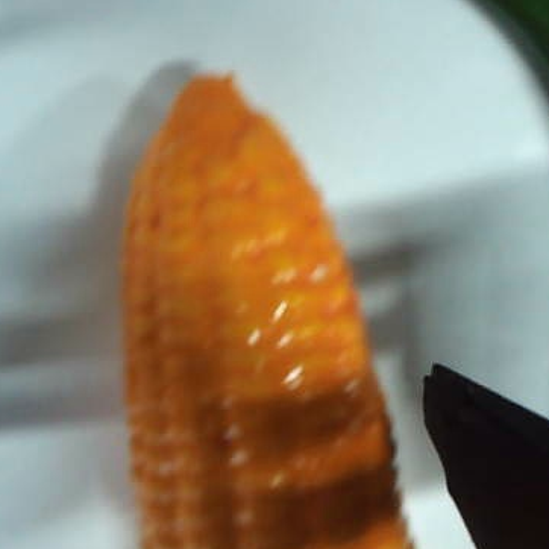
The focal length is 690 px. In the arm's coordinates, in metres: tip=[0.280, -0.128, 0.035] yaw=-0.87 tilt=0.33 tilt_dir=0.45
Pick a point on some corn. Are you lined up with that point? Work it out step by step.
Corn: pixel (260, 405)
Where the gripper would land: (194, 391)
Gap right in the picture ~ 0.007 m
Gap up in the picture ~ 0.004 m
Picture right, in the arm's axes = (cos(yaw), sin(yaw)) = (cos(-0.87), sin(-0.87)) = (0.645, -0.764)
Picture up, in the arm's axes = (-sin(yaw), cos(yaw)) = (0.764, 0.645)
Move = gap right * picture right + gap up * picture up = 0.007 * (0.645, -0.764) + 0.004 * (0.764, 0.645) = (0.008, -0.003) m
Goal = tip + move = (0.280, -0.128) + (0.008, -0.003) = (0.288, -0.131) m
Distance to move = sqrt(0.008**2 + (-0.003)**2) = 0.009 m
Lined up (within 0.02 m)? 0.009 < 0.02, so yes
